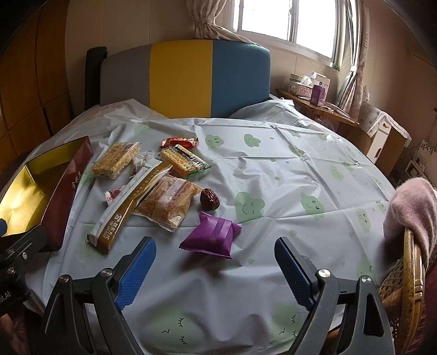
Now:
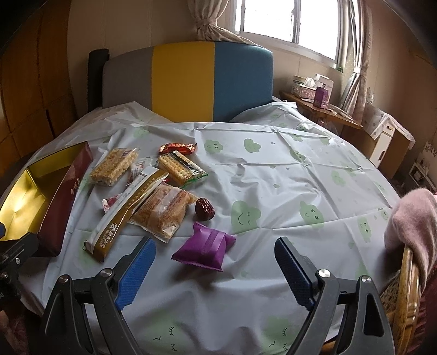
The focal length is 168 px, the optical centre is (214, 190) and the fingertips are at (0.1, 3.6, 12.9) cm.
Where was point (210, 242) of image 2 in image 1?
[218, 230]
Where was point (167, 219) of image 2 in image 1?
[173, 209]
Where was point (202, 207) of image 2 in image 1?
[207, 197]
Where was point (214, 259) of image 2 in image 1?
[222, 246]
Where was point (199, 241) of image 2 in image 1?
[206, 229]
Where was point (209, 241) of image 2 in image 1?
[217, 229]
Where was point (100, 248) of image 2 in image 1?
[104, 240]
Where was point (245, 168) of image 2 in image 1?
[246, 161]
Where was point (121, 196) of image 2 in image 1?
[125, 188]
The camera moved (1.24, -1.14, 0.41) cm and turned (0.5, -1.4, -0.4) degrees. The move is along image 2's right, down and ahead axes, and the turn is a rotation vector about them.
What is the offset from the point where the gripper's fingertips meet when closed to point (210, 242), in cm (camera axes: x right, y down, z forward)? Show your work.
Same point in image 1: (218, 230)
Lens distortion: small
Corrected for the turn = (218, 230) rotated by (-0.5, 1.4, 0.4) degrees = (222, 232)
Shift in x = 222 − 210 = 12 px
Pixels from centre = 222 − 214 = 8 px
Depth = (focal length × move right − pixels from centre × move ahead) / shift = (168 × 1.24 − 8 × 0.41) / 12 = (208.32 − 3.28) / 12 = 205.04 / 12 = 17.1 cm
Right of the camera ≈ -0.4 cm
Down from the camera ≈ 5.5 cm
From the fingertips = (right, down, depth) − fingertips = (-0.4, 5.5, 17.1) − (0.1, 3.6, 12.9) = (-0.5, 1.9, 4.2) cm
Would the fingertips close on that exact spot? no
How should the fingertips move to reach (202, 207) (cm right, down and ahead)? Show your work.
Same point in image 1: (207, 197)
Lens distortion: small
Corrected for the turn = (207, 197) rotated by (-0.5, 1.4, 0.4) degrees = (211, 198)
Shift in x = 211 − 202 = 9 px, too small to triangulate
Estimated depth ≈ 22.6 cm
Right of the camera = (x − centre x) × depth / focal length = (202 − 214) × 22.6 / 168 = -1.6 cm
Down from the camera = (y − centre y) × depth / focal length = (207 − 190) × 22.6 / 168 = 2.3 cm
From the fingertips = (right, down, depth) − fingertips = (-1.6, 2.3, 22.6) − (0.1, 3.6, 12.9) = (-1.7, -1.3, 9.7) cm
Would the fingertips close on that exact spot? no
